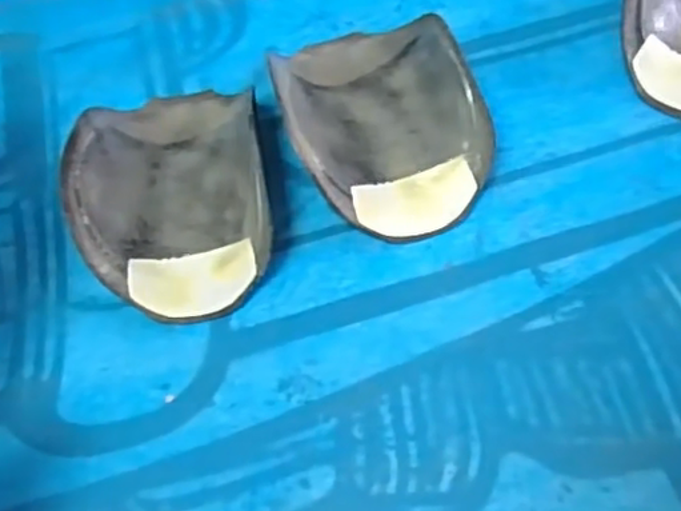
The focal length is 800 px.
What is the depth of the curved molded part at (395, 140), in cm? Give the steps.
Opposite edges: (358, 32), (421, 238)
Actual span ≈ 11.6 cm
Apparent span = √((421 − 358)² + (238 − 32)²) = 215 px
Distance from the camera = focal length × actual span ÷ apparent span = 800 × 11.6 ÷ 215 = 43.2 cm
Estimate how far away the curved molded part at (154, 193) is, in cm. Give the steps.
Opposite edges: (175, 96), (176, 322)
Actual span ≈ 11.9 cm
Apparent span = √((176 − 175)² + (322 − 96)²) = 226 px
Distance from the camera = focal length × actual span ÷ apparent span = 800 × 11.9 ÷ 226 = 42.1 cm
